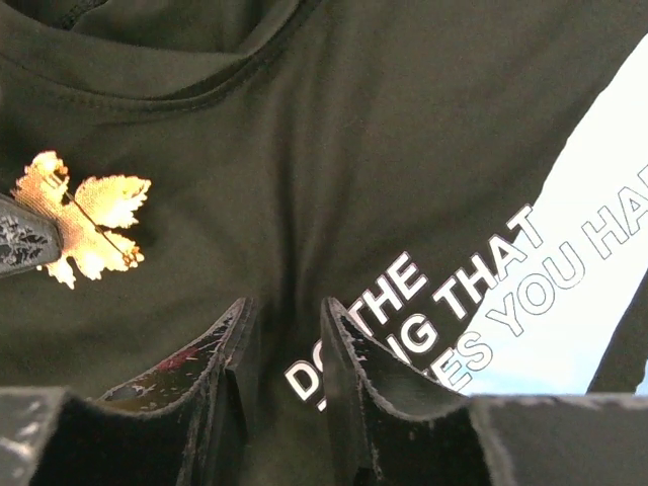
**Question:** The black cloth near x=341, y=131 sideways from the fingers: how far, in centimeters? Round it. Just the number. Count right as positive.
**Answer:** +2

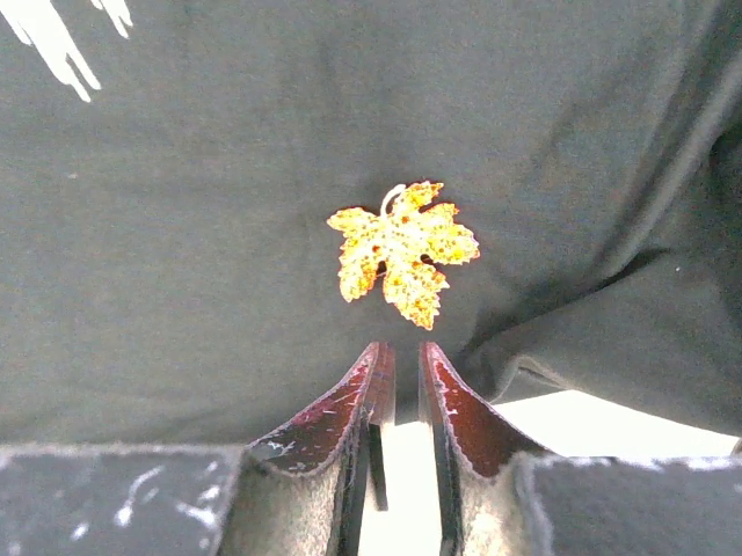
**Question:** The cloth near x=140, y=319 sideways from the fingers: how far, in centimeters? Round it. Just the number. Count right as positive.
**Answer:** -9

